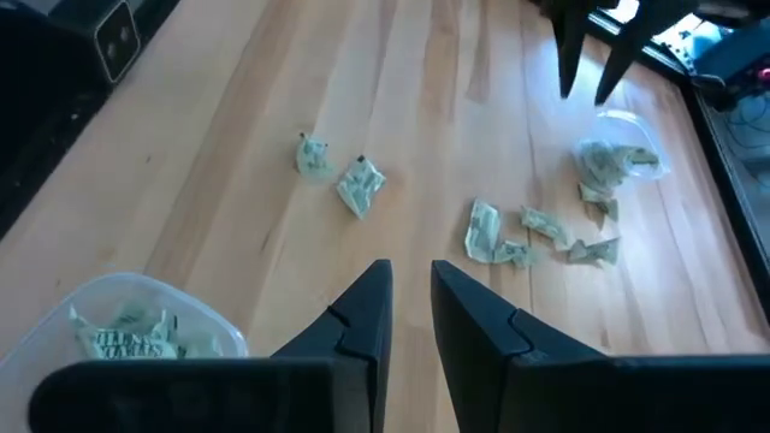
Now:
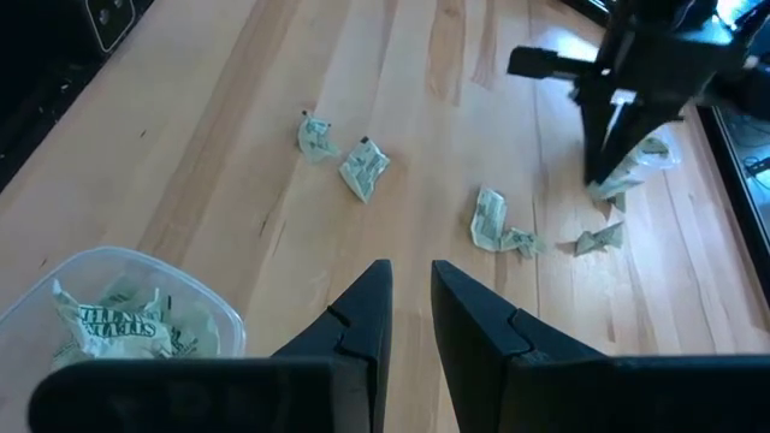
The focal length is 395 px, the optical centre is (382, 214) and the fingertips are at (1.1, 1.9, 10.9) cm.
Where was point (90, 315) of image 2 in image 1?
[102, 338]
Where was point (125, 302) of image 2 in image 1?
[134, 323]
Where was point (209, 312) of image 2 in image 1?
[213, 331]
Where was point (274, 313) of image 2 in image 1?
[275, 329]
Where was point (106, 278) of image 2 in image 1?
[116, 301]
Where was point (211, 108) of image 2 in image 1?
[213, 133]
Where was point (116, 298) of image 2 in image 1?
[125, 319]
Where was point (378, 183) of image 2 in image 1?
[374, 200]
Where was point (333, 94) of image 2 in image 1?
[331, 114]
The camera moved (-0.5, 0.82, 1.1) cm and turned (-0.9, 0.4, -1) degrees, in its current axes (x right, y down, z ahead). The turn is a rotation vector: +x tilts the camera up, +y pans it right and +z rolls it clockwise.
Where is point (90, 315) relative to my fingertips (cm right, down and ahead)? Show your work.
In image 1: (102, 338)
Lens distortion: small
Corrected for the turn = (102, 338) rotated by (0.9, -0.4, 1) degrees = (97, 327)
Disparity in y = 327 − 315 = 12 px
Pixels from centre = 327 − 214 = 113 px
Depth = (focal length × move down − pixels from centre × move ahead) ÷ disparity = (395 × 0.82 − 113 × 1.1) ÷ 12 = (323.9 − 124.3) ÷ 12 = 199.6 ÷ 12 = 16.6 cm
Right of the camera ≈ -12.4 cm
Down from the camera ≈ 4.4 cm
Offset = (right, down, depth) − fingertips = (-12.4, 4.4, 16.6) − (1.1, 1.9, 10.9) = (-13.5, 2.5, 5.7) cm
Between the fingers? no
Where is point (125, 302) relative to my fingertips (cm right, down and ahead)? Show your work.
In image 1: (134, 323)
Lens distortion: small, but the parallax is too slight for a reliable depth
Depth by eye ≈ 18.0 cm
Right of the camera ≈ -11.9 cm
Down from the camera ≈ 4.1 cm
Offset = (right, down, depth) − fingertips = (-11.9, 4.1, 18.0) − (1.1, 1.9, 10.9) = (-13.0, 2.2, 7.1) cm
Between the fingers? no
